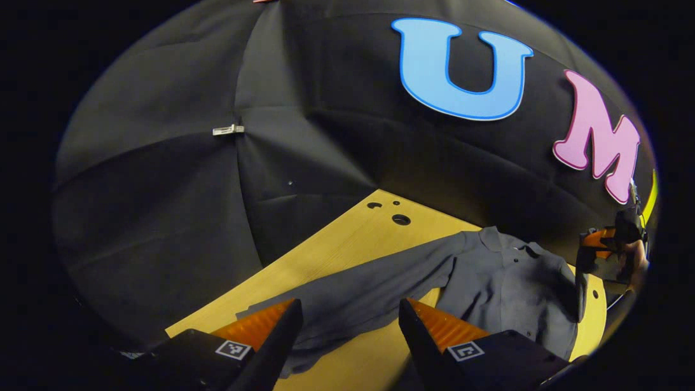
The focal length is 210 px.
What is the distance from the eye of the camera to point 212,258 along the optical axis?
562 millimetres

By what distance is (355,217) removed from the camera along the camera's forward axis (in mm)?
540

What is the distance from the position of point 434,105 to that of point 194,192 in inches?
27.52

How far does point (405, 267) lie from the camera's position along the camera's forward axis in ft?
1.196

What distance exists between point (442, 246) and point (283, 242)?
0.530 metres

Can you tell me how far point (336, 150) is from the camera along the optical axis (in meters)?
0.644

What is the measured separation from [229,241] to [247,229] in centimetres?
8.1

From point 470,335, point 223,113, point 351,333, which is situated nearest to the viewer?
point 470,335

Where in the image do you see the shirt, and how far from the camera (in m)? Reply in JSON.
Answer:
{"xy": [505, 285], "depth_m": 0.312}

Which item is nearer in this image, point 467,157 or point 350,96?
point 467,157

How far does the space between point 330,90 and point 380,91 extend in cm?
15.7

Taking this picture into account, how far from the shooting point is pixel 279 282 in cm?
32.4

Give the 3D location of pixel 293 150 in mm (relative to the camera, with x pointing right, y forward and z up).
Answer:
(-173, 624, 164)

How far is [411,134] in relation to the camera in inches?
19.16

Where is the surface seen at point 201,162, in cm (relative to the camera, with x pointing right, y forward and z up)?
(-43.5, 49.2, 12.4)

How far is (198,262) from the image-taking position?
0.522 metres

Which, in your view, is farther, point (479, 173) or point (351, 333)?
point (479, 173)

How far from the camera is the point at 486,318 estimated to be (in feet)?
0.764
